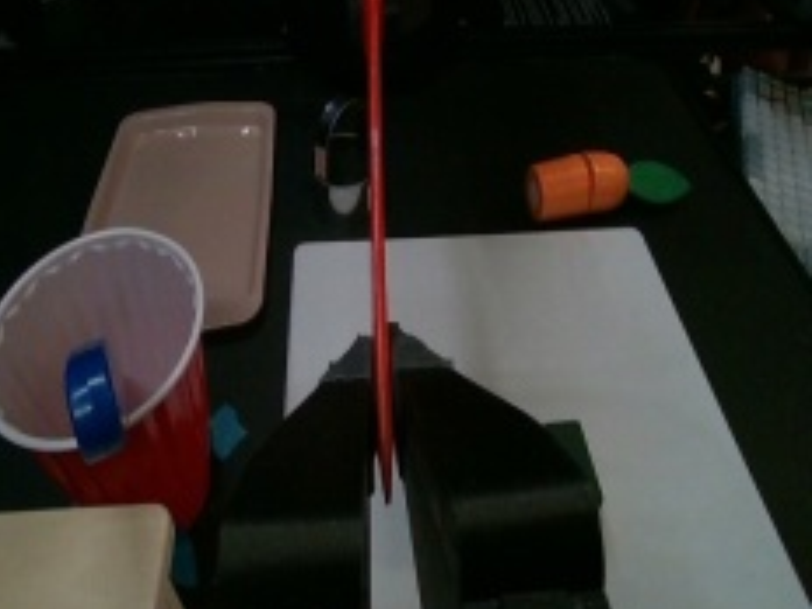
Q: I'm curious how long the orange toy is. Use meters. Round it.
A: roughly 0.08 meters
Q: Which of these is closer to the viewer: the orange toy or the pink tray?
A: the orange toy
